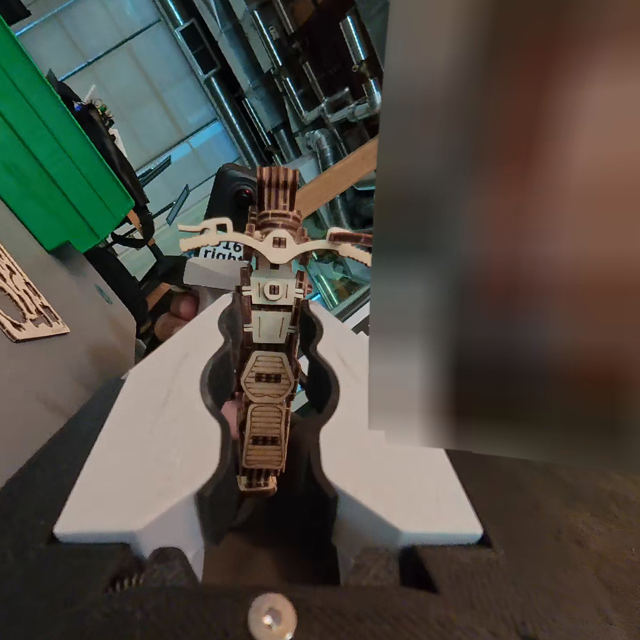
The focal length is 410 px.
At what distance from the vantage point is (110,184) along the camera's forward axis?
39.3 cm

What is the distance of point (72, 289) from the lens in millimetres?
392

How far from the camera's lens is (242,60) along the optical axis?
15.025ft

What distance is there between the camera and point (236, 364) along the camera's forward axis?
0.138 m

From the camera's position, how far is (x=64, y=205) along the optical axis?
386 millimetres

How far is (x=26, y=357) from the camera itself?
8.56 inches

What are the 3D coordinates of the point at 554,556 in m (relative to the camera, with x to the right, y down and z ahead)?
(0.035, 0.036, 0.063)

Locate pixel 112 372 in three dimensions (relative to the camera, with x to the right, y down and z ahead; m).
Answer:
(-0.184, 0.048, 0.338)

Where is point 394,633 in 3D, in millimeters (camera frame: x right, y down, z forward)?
(9, 38, 48)

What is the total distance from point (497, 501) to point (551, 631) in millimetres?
19

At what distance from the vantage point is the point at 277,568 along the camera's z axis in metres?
0.231

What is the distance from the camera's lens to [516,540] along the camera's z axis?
65 mm

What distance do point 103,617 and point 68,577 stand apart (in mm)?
11

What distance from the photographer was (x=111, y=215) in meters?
0.402
